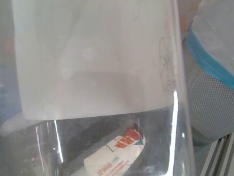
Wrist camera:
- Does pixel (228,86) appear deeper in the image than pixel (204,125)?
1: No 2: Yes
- 1
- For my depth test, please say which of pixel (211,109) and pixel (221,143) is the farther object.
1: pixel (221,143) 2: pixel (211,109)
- 1
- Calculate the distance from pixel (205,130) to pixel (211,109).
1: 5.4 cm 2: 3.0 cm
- 1
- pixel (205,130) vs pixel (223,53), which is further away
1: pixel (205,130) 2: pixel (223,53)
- 1
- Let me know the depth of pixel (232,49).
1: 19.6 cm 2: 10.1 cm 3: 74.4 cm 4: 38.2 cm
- 4
